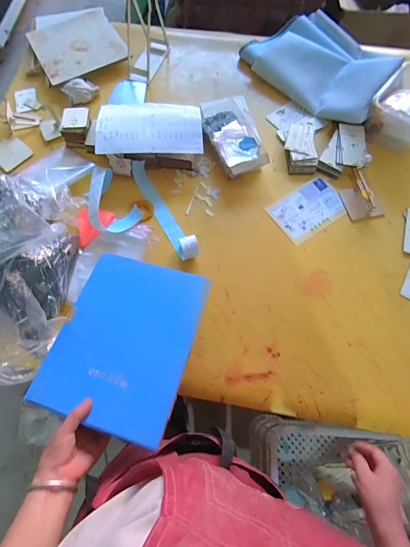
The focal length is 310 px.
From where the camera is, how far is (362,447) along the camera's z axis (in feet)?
2.01

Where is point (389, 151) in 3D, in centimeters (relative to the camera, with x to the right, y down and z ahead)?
(54.9, -36.7, 92.5)

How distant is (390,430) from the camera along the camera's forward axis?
697mm

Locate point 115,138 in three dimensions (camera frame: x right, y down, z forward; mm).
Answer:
(-247, -375, 822)

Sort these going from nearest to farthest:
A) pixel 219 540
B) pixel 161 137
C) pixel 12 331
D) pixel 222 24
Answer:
pixel 219 540 → pixel 12 331 → pixel 161 137 → pixel 222 24

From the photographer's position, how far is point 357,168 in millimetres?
893

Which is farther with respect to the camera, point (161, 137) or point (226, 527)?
point (161, 137)

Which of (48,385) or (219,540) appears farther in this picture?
(48,385)

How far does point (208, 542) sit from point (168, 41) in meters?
1.36

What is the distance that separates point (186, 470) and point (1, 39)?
8.999ft

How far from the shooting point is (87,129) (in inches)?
34.49

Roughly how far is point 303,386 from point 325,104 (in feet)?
2.80

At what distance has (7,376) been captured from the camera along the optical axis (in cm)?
65.9

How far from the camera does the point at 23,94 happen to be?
980 mm

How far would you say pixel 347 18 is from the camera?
169.7cm

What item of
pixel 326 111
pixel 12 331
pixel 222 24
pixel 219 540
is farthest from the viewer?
pixel 222 24

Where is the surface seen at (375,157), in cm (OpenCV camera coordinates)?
(50.1, -34.6, 91.7)

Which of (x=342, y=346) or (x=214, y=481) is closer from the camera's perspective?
(x=214, y=481)

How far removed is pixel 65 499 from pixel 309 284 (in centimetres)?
64.8

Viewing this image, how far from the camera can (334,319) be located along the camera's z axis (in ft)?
2.48

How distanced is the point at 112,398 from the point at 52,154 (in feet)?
2.48

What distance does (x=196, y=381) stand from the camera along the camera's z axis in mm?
715

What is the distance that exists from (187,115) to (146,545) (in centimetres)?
92.2
